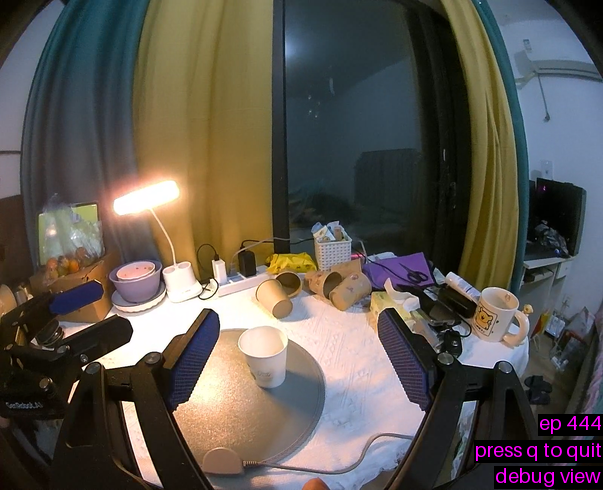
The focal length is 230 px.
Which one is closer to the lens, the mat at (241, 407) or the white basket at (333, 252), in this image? mat
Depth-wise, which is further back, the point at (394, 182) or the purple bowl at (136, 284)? point at (394, 182)
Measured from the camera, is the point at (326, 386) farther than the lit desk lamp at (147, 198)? No
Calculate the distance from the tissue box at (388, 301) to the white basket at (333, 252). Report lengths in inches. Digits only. 9.4
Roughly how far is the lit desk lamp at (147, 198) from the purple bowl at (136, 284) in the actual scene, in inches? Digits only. 8.7
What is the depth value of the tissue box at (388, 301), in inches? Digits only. 17.6
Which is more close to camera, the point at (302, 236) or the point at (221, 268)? point at (221, 268)
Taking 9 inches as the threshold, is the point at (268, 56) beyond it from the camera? Yes
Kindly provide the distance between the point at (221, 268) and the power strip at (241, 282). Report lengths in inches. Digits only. 2.7
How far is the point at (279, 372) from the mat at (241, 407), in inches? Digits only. 3.1
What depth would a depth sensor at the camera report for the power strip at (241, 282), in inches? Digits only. 24.6
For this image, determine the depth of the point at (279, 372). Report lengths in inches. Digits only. 11.8
